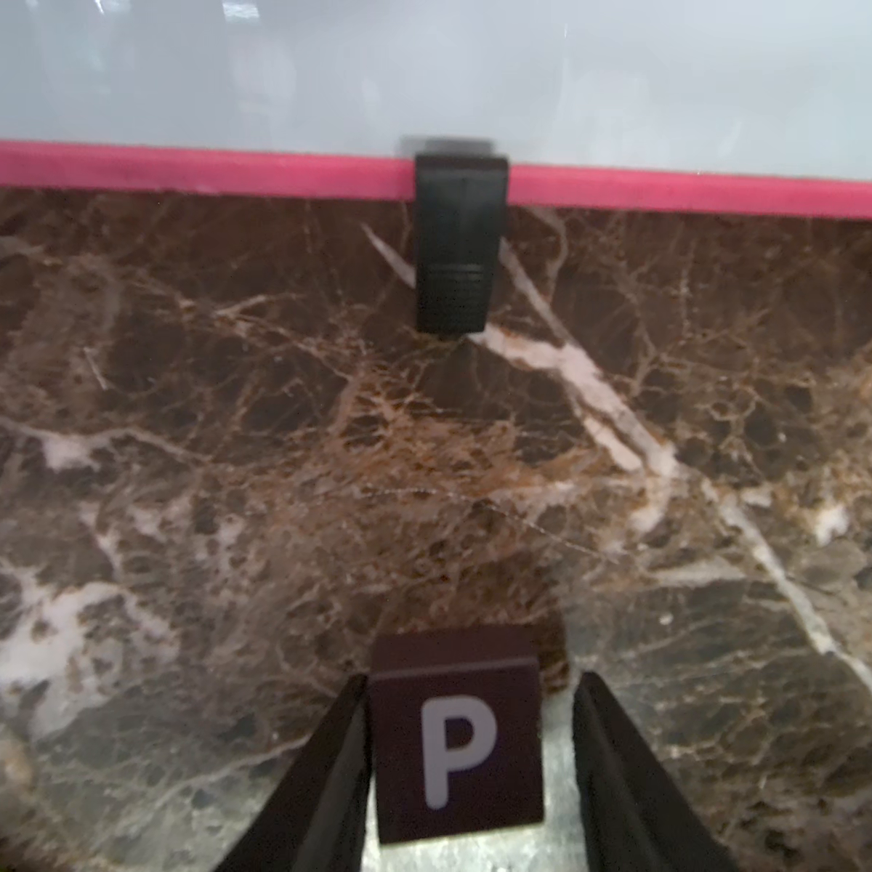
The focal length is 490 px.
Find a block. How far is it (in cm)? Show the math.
Position in the image: (451, 682)
Endpoints: (371, 740), (539, 727)
Apparent size = sqrt((539 - 371)^2 + (740 - 727)^2) = 169 px
Real size: about 2.9 cm
Distance = focal length * real size / apparent size = 490 * 2.9 / 169 = 8.4 cm
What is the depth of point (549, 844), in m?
0.103
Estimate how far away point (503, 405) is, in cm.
10.1
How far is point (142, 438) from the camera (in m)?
0.094
